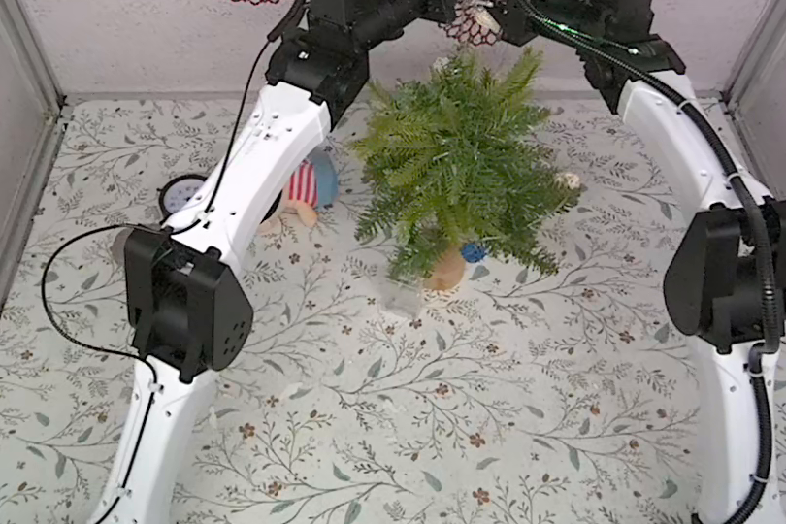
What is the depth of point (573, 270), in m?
1.029
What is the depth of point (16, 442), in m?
0.873
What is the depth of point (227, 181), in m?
0.612
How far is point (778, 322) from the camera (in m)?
0.630
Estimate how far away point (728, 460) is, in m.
0.648
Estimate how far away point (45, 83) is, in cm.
122.2
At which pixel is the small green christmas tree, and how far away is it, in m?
(456, 160), 0.764 m
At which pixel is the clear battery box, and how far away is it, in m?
(391, 296), 0.962 m
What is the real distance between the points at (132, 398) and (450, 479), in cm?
40.5
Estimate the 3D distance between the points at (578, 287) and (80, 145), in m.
0.809
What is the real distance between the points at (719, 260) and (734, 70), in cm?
76.7
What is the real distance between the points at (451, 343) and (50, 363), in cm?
52.1
